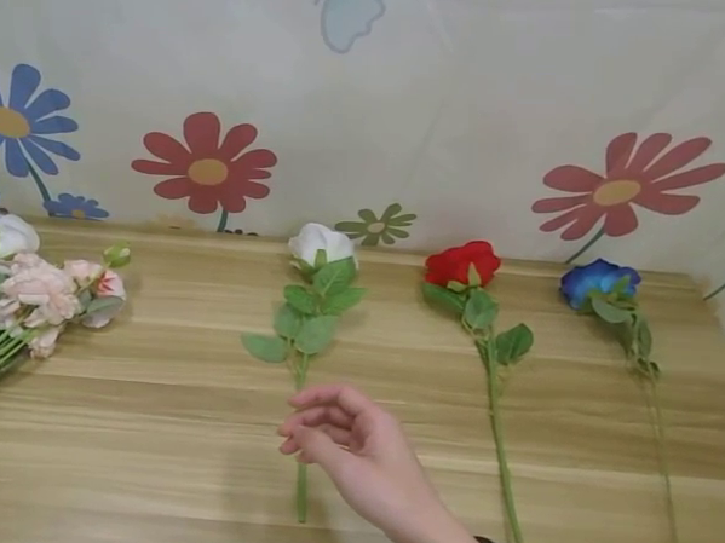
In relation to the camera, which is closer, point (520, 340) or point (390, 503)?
point (390, 503)

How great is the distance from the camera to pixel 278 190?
66.3 centimetres

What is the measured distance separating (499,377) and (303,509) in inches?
10.26

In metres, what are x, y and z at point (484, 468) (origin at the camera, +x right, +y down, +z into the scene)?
(0.110, 0.202, 0.567)

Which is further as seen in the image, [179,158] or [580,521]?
[179,158]

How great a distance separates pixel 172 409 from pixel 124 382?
0.188 ft

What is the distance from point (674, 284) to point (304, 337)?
46.1 cm

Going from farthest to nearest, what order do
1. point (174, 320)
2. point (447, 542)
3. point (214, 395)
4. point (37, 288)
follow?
1. point (174, 320)
2. point (214, 395)
3. point (37, 288)
4. point (447, 542)

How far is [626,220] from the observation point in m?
0.727

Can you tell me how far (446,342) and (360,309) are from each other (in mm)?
99

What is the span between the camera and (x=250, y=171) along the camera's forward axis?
2.069 ft

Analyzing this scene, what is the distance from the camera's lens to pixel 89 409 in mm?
510

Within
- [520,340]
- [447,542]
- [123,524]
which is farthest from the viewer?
[520,340]

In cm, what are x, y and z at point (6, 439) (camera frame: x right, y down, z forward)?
(-31.3, 16.5, 46.8)

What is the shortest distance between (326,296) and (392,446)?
0.893 ft

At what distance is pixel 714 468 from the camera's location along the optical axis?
0.616 m

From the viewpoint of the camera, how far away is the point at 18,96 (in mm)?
535

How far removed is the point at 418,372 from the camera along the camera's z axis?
63.1 cm

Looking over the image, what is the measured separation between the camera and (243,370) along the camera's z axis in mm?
581

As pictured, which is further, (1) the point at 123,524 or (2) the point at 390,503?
(1) the point at 123,524

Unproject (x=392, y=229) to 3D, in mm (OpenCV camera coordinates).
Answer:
(33, -55, 730)

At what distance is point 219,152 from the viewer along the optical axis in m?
0.603

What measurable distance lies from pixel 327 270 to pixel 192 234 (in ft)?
0.596
